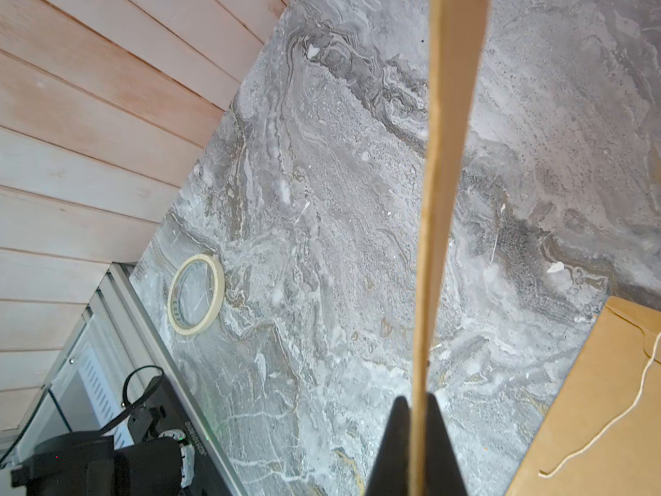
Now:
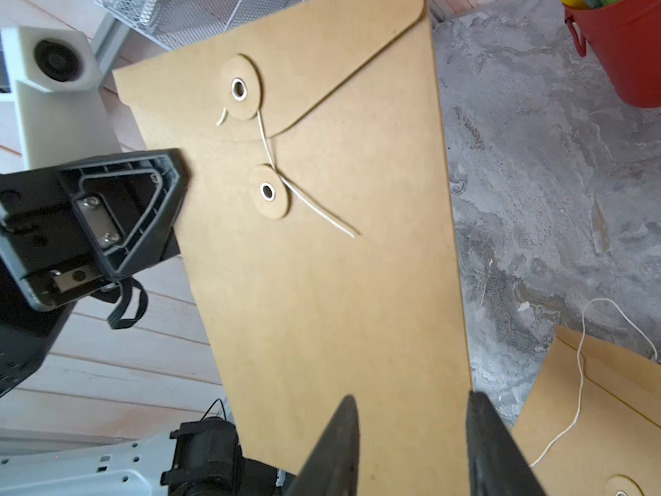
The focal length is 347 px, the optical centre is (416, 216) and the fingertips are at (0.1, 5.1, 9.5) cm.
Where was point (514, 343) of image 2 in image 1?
[545, 311]
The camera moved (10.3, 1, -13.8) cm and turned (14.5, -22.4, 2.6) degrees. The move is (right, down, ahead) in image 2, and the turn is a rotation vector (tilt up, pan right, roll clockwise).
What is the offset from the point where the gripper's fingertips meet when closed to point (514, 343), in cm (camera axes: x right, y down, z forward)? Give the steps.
Same point in image 1: (545, 311)
Lens distortion: small
Without the rotation = (545, 311) rotated by (-14.5, 22.4, -2.6) degrees = (782, 451)
Shift in x = 782 - 514 = 268 px
Pixels from centre = 782 - 416 = 366 px
Depth = (focal length * move right - pixels from centre * move ahead) / shift = (347 * 10.3 - 366 * (-13.8)) / 268 = (3574.1 - (-5050.8)) / 268 = 8624.9 / 268 = 32.2 cm
Right of the camera ~ 9.1 cm
Down from the camera ~ 11.0 cm
From the fingertips = (right, down, depth) - fingertips = (9.1, 11.0, 32.2) - (0.1, 5.1, 9.5) = (9.0, 5.9, 22.7) cm
Between the fingers? no
